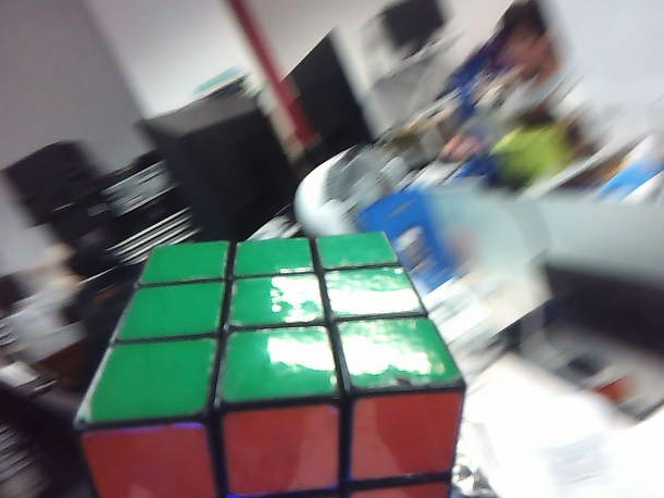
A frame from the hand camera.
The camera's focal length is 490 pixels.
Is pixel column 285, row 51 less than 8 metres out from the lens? yep
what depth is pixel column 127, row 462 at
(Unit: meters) 0.075 metres
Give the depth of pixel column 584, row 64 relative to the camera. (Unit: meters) 0.794 metres
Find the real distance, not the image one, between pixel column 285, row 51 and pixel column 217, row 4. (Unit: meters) 0.535 metres
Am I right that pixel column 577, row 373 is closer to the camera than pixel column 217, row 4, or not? yep
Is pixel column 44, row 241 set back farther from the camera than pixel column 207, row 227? yep
